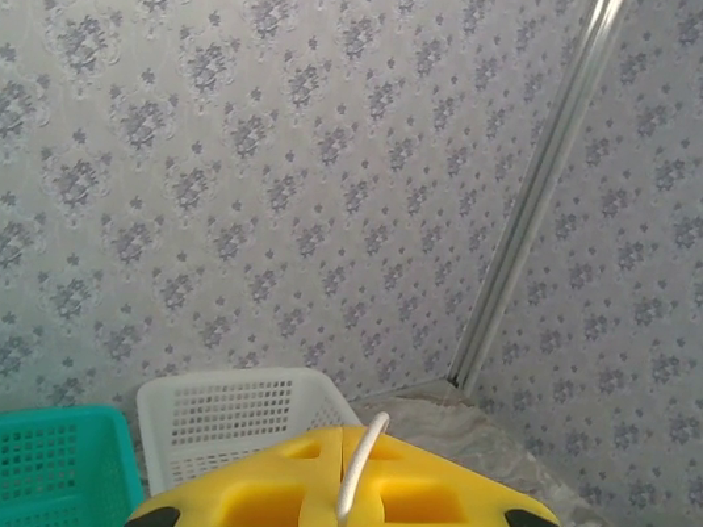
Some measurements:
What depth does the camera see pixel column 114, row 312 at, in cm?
about 58 centimetres

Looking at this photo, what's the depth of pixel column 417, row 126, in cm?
about 71 centimetres

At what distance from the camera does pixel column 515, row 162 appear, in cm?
about 87 centimetres

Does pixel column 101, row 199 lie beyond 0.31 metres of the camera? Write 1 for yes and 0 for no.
1

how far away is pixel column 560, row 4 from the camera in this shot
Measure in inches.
about 30 inches

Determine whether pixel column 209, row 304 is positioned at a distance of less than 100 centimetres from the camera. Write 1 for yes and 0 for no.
1

